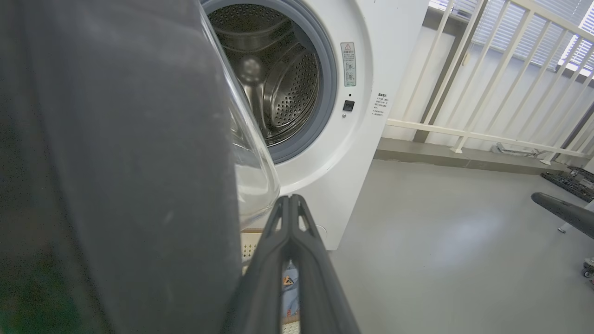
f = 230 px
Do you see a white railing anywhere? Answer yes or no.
yes
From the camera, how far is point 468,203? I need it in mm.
1063 mm
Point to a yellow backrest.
I don't see any yellow backrest in this image.
